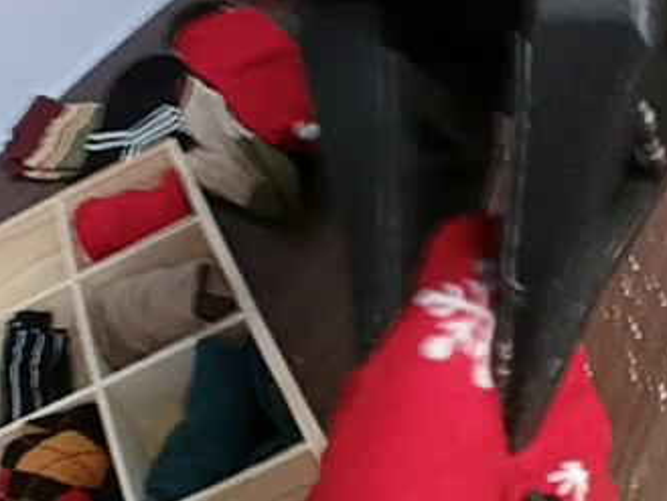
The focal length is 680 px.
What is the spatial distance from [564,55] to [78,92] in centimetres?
62.4

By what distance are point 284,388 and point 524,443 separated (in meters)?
0.214

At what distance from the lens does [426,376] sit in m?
0.099

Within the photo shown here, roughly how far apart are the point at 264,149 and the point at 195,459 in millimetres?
207

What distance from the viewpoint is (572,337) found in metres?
0.106

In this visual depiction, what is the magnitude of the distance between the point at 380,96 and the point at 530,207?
31mm

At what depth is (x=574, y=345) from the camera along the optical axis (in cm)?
10.9

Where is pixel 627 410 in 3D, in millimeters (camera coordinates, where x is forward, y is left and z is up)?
(306, -142, -80)

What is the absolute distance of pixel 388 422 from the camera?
0.095 m

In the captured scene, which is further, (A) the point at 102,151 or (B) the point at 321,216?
(A) the point at 102,151

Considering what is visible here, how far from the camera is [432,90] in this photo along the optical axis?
0.385ft

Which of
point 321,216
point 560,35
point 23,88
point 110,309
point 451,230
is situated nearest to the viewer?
point 560,35

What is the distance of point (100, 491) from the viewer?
0.986 feet

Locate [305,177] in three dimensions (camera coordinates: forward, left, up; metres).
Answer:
(0.464, 0.019, 0.050)

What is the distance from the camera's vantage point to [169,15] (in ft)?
2.241

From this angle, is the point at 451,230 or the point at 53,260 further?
the point at 53,260

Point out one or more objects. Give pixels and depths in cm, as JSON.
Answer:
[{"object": "divided wooden box", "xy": [252, 341], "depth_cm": 33.5}]

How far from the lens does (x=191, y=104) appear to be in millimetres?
511
